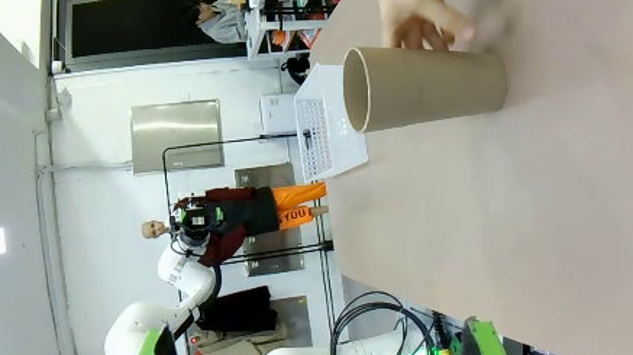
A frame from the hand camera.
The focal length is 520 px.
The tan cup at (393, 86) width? Close to 6.9 cm.
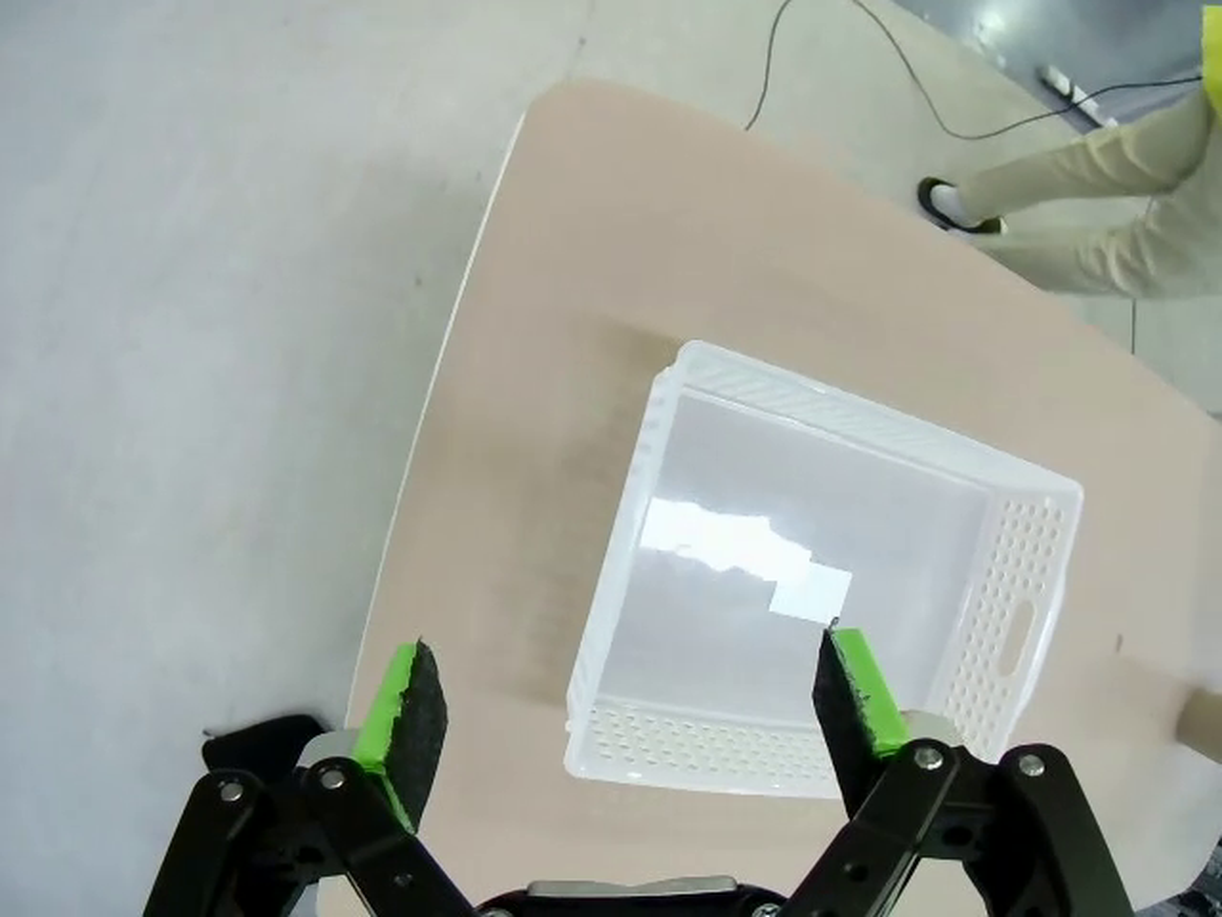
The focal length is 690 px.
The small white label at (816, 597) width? Close to 3.4 cm.
